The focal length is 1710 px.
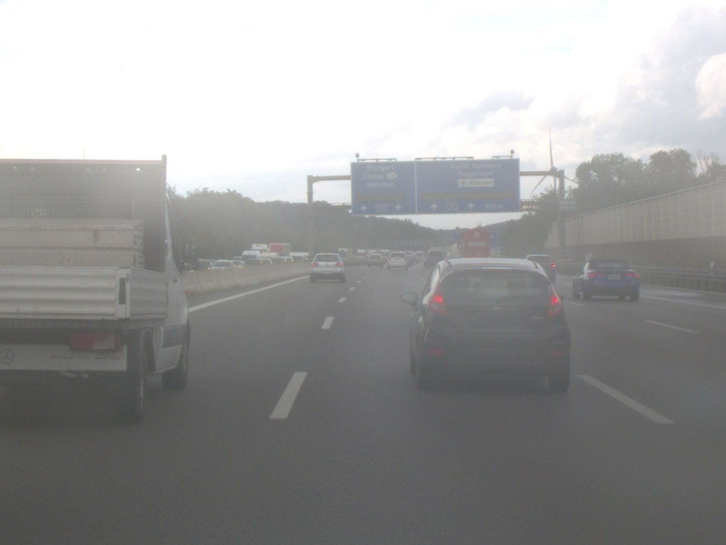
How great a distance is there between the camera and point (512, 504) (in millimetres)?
10499

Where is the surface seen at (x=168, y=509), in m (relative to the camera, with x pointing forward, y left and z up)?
(10.20, 1.16, -1.41)

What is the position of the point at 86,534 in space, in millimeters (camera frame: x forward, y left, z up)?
(9095, 1477, -1389)

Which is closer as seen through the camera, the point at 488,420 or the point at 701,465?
the point at 701,465

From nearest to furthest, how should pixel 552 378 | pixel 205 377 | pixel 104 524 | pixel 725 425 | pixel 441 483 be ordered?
pixel 104 524
pixel 441 483
pixel 725 425
pixel 552 378
pixel 205 377

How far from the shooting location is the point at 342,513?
10.1 metres

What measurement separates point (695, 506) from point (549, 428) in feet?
14.7

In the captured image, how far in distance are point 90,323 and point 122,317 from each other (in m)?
0.46

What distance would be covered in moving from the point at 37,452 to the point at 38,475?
3.95 feet

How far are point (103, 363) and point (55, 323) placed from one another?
58 cm

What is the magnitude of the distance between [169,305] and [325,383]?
14.7 ft

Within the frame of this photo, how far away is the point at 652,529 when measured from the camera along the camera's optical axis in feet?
31.6

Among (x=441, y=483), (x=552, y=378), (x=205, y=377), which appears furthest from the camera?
(x=205, y=377)

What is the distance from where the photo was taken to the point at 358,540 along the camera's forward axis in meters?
9.10

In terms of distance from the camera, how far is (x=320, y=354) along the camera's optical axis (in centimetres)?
2529

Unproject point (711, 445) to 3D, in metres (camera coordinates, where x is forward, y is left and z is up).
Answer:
(13.94, -2.84, -1.40)

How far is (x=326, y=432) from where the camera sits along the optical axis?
14.6m

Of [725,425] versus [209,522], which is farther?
[725,425]

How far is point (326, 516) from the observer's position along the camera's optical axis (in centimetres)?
1003

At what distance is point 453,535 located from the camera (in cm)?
937

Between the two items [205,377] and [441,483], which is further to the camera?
[205,377]

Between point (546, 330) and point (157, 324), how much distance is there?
14.1 ft

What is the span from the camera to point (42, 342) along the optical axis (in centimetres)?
1188
